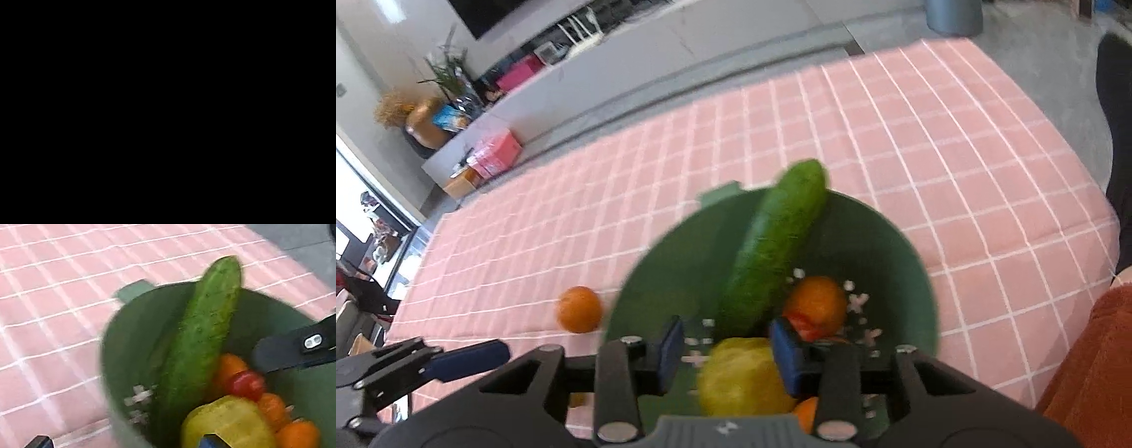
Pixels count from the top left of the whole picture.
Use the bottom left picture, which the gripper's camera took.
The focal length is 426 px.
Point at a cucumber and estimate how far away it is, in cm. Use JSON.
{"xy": [201, 349], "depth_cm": 29.4}
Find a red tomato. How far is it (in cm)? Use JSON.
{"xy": [245, 384], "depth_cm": 29.2}
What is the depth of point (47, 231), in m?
0.530
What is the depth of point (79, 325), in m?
0.401
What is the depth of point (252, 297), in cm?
33.7
